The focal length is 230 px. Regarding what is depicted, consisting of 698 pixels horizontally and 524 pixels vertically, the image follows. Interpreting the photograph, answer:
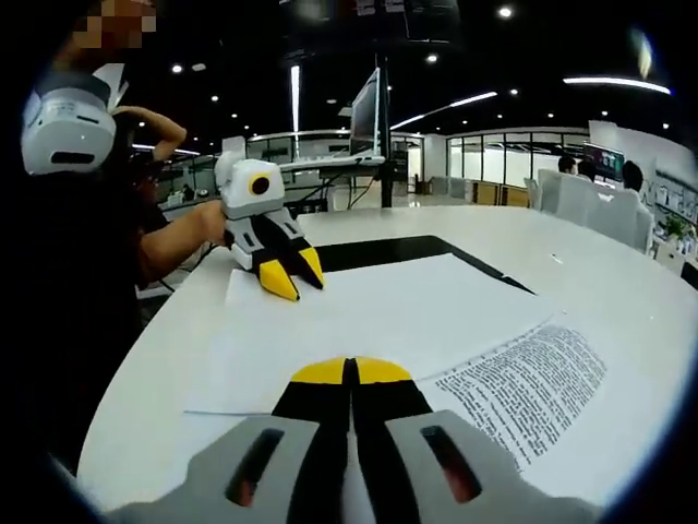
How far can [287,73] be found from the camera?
274.8 centimetres

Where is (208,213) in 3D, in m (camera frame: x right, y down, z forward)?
(-0.199, -0.063, 0.274)

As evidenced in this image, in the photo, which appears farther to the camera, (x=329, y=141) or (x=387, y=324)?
(x=329, y=141)

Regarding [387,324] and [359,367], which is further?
[387,324]

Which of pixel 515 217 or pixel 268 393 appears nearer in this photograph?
pixel 268 393

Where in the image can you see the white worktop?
[611,262]

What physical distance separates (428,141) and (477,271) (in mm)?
6287

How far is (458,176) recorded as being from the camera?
5521 mm

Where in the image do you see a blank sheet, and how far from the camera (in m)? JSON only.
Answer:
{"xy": [371, 311], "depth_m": 0.196}

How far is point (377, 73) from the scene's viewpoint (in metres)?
0.427

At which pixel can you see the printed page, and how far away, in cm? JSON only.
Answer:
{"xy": [524, 377], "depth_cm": 9.1}

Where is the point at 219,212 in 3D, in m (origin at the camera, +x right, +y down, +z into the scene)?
(-0.174, -0.062, 0.267)

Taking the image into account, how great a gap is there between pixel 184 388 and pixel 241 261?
0.153 metres

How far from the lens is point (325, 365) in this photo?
9.8 cm

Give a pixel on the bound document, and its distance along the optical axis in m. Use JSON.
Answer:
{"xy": [436, 328], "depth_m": 0.168}

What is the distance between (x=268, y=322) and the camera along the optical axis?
183mm

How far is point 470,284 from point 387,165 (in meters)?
0.551

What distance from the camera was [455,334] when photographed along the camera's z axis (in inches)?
6.16

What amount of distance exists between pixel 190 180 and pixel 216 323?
21.251ft

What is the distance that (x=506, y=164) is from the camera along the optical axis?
14.718 feet

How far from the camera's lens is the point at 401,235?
42.2 centimetres
